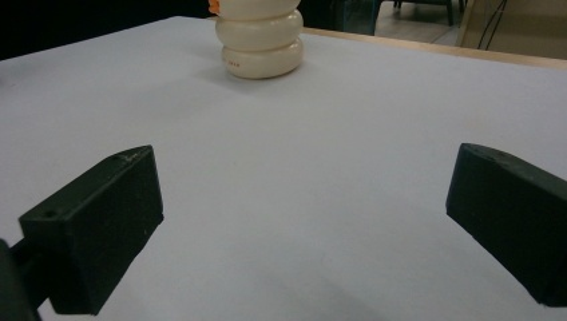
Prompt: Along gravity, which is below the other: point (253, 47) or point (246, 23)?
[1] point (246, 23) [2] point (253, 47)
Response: [2] point (253, 47)

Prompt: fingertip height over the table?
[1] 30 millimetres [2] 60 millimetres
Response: [2] 60 millimetres

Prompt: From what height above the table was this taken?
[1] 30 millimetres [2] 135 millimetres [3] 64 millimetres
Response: [2] 135 millimetres

